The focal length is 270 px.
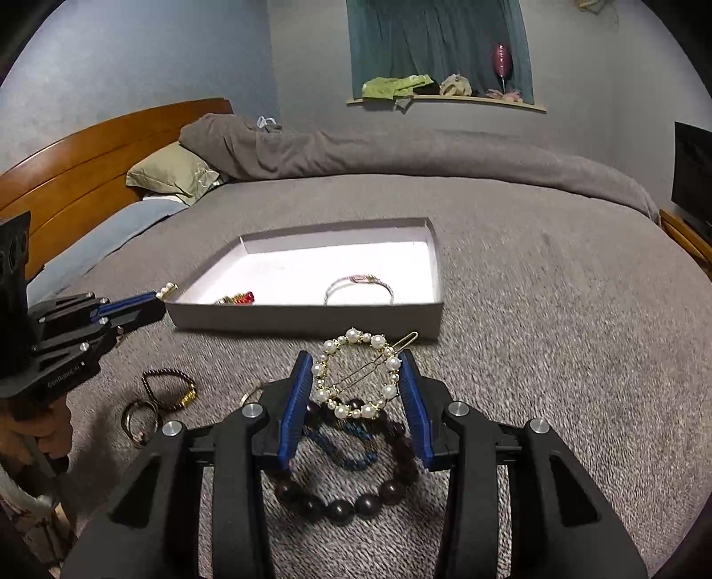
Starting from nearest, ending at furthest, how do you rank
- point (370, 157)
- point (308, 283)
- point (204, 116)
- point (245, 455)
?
1. point (245, 455)
2. point (308, 283)
3. point (370, 157)
4. point (204, 116)

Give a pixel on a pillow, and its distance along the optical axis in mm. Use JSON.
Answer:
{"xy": [174, 174], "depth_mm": 902}

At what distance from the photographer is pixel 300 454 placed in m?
0.140

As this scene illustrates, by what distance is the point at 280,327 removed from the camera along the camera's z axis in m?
0.231

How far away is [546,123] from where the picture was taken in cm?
142.0

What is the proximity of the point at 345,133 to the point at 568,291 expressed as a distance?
95.4cm

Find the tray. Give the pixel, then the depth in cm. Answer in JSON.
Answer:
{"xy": [312, 319], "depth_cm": 21.7}

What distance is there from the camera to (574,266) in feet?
0.874

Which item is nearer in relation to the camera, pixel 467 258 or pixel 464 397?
pixel 464 397

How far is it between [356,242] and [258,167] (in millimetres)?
801

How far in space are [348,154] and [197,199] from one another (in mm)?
622

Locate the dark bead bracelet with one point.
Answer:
(350, 508)

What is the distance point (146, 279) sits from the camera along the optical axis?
0.413 metres

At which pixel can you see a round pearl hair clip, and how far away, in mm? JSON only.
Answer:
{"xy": [356, 374], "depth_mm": 195}

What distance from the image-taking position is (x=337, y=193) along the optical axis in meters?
0.657

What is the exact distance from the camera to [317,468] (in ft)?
0.439

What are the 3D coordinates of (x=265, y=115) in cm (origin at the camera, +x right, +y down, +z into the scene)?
(-73.5, -149.6, 189.5)

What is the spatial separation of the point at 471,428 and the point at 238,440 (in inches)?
2.61

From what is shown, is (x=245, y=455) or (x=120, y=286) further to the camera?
(x=120, y=286)

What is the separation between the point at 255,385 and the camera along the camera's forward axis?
0.635 feet

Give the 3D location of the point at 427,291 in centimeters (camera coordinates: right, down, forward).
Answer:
(7.4, 0.0, 26.4)
